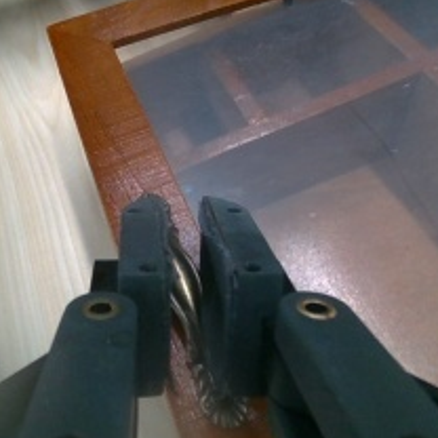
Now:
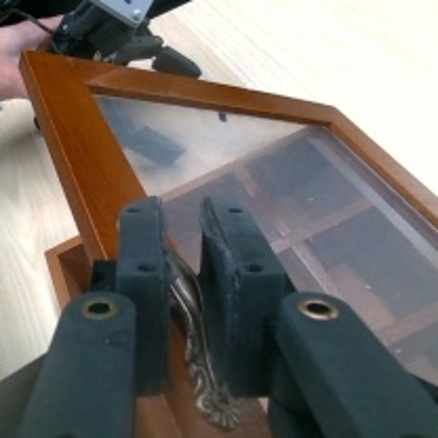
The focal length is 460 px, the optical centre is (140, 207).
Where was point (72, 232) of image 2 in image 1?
hidden
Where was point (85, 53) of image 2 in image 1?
out of view
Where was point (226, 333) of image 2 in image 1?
on the gripper
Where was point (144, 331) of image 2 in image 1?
on the gripper
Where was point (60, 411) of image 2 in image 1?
on the gripper
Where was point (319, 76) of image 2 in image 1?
out of view
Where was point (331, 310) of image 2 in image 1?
on the gripper
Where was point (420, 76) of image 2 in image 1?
out of view
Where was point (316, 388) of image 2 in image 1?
on the gripper
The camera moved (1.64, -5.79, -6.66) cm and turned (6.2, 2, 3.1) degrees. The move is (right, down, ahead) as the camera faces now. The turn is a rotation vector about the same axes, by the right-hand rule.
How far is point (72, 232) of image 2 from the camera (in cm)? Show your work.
Same point in image 1: hidden, so can't triangulate
Depth ≈ 35.7 cm
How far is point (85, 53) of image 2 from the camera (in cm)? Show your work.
Same point in image 1: out of view, so can't triangulate
Depth ≈ 33.1 cm
